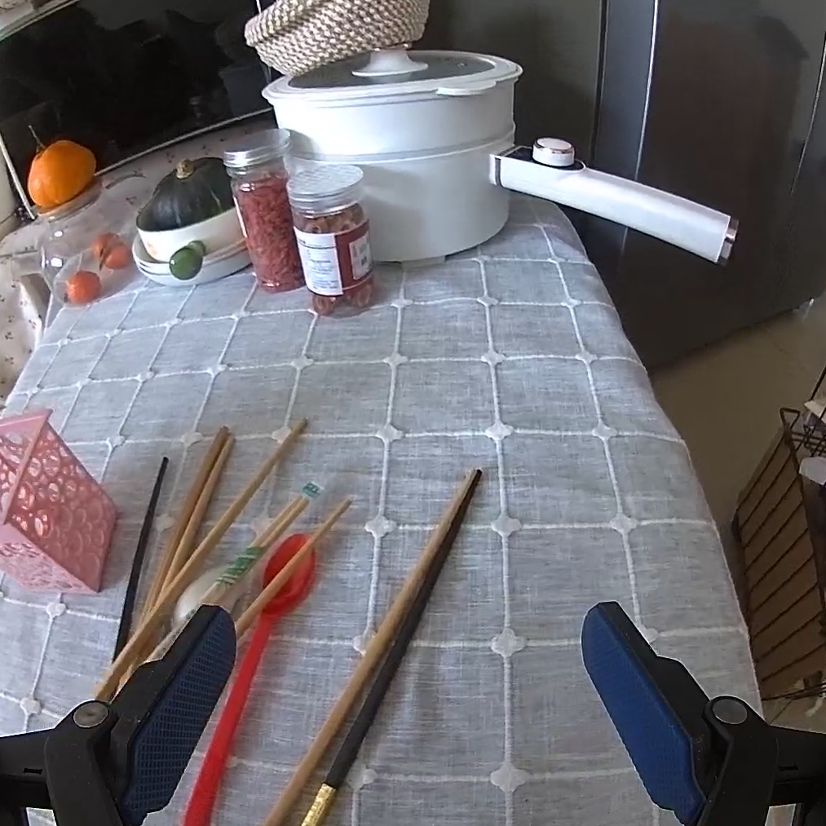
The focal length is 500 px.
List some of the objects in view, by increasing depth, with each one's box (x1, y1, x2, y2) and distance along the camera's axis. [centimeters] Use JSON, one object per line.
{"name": "wooden chopstick", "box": [96, 420, 307, 700], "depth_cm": 23.8}
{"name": "wooden chopstick", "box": [148, 488, 318, 660], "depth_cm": 25.8}
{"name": "white electric pot", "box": [263, 49, 736, 263], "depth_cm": 32.2}
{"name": "glass jar", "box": [223, 130, 304, 292], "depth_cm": 33.1}
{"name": "glass jar", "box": [288, 165, 373, 316], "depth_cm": 33.6}
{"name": "orange pumpkin", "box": [28, 139, 96, 210], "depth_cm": 34.1}
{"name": "dark green pumpkin", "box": [137, 157, 233, 232], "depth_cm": 39.8}

